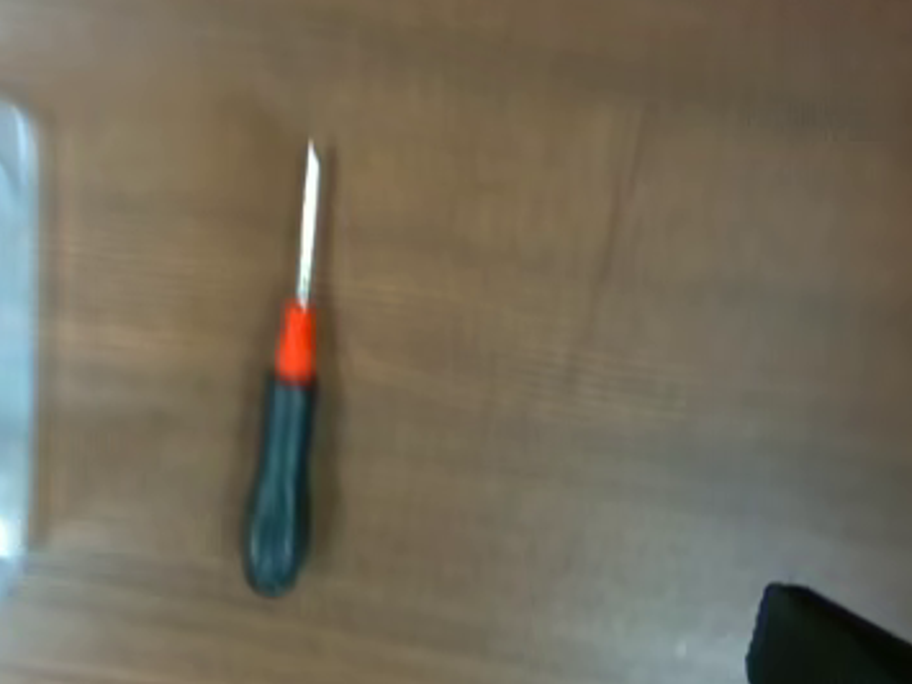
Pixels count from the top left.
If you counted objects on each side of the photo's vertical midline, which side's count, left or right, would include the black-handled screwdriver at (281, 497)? left
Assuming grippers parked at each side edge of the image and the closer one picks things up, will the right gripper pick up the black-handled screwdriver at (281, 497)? no
